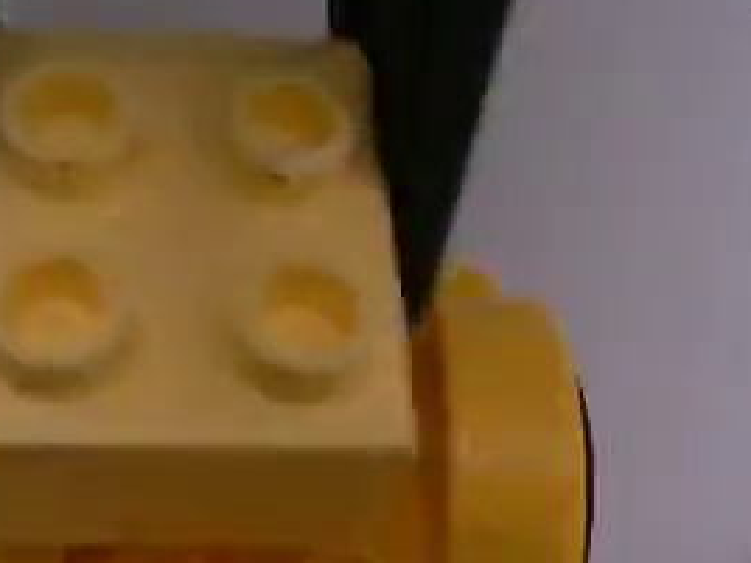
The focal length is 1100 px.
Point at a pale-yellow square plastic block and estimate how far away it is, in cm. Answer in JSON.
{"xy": [172, 320], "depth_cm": 7.5}
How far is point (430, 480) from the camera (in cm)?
9.1
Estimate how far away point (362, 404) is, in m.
0.073
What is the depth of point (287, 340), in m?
0.075
